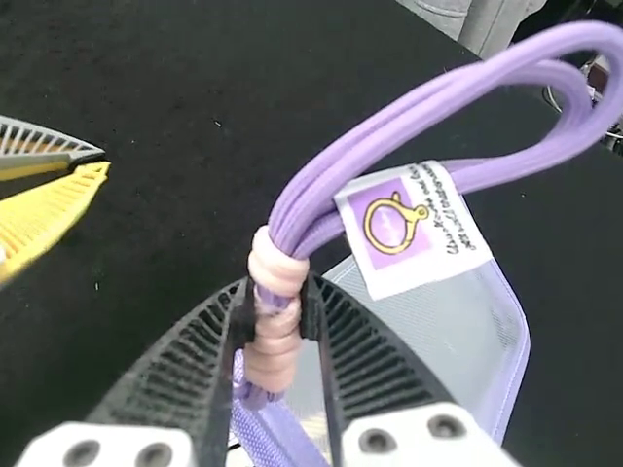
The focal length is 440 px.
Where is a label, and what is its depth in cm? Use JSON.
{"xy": [414, 235], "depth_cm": 10.8}
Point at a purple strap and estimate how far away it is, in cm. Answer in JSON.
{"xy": [304, 221], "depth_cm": 11.3}
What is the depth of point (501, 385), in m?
0.294
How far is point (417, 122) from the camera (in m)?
0.104
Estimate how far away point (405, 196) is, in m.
0.110
